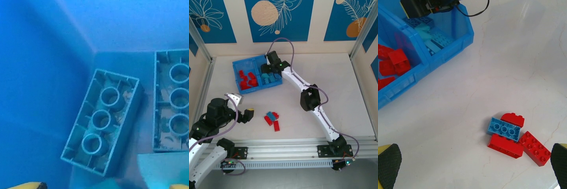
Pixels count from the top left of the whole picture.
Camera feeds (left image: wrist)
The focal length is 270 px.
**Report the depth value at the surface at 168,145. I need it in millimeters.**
around 154 millimeters

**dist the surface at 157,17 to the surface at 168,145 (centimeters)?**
around 7.4 centimeters

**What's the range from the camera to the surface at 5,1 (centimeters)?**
around 11.8 centimeters

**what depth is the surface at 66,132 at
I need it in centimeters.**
around 17.4 centimeters

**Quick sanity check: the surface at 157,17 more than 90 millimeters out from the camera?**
yes

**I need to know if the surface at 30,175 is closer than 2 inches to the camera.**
no

